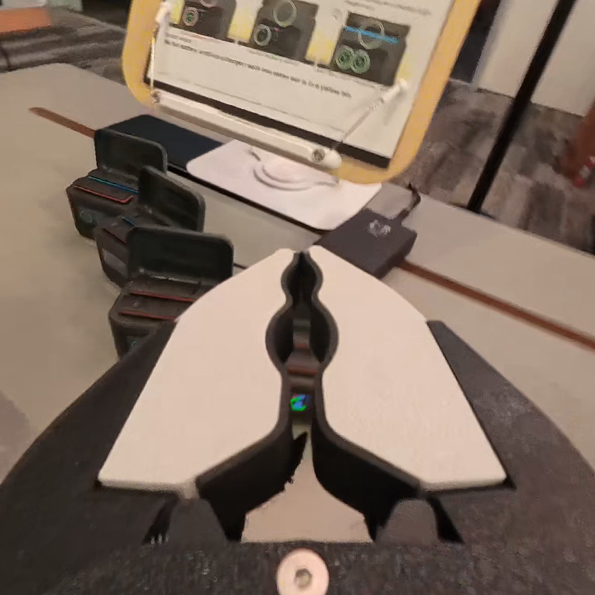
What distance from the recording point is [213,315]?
0.098m

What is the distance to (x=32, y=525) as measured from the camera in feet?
0.197

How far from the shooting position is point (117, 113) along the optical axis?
0.642 metres

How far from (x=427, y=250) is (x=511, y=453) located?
0.429 meters

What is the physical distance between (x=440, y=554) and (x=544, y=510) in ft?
0.063

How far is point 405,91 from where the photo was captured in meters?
0.353

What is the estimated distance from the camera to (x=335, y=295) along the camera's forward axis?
0.104 m

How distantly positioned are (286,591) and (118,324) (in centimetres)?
26.4

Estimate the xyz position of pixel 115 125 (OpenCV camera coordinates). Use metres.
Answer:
(-0.263, -0.253, 0.608)

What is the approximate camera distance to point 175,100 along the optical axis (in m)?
0.418

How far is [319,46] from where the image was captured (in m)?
0.374

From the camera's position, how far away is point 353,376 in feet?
0.270

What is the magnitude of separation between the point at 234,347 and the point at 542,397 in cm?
33.7

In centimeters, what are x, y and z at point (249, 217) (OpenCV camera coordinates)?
(-5.5, -9.5, 48.3)

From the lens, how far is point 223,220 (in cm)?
47.2

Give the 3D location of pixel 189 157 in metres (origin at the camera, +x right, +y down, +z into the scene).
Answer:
(-0.146, -0.193, 0.568)
